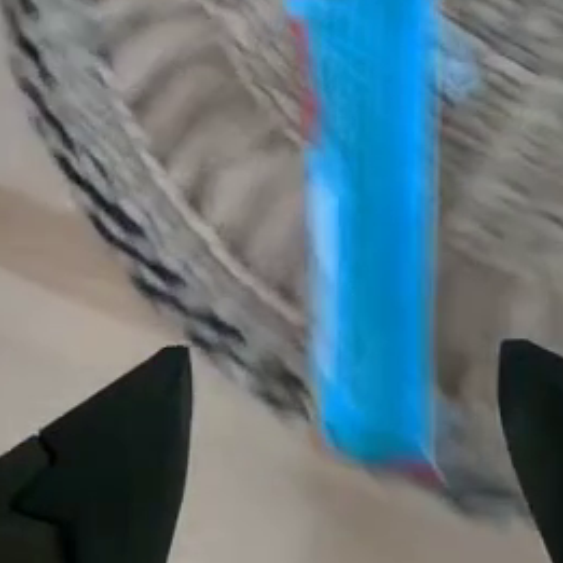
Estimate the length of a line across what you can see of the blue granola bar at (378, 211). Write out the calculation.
Real size ≈ 3.0 cm
Edges: (309, 211), (432, 212)
Size in the image = sqrt((432 - 309)^2 + (212 - 211)^2) = 123 px
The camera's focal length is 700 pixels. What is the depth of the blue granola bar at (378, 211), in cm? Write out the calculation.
Distance = focal length * real size / size in the image = 700 * 3.0 / 123 = 17.1 cm
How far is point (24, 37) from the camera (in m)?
0.223
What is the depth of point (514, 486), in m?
0.189
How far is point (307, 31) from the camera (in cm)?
17.5
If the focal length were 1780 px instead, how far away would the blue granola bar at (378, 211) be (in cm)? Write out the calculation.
Distance = focal length * real size / size in the image = 1780 * 3.0 / 123 = 43.4 cm
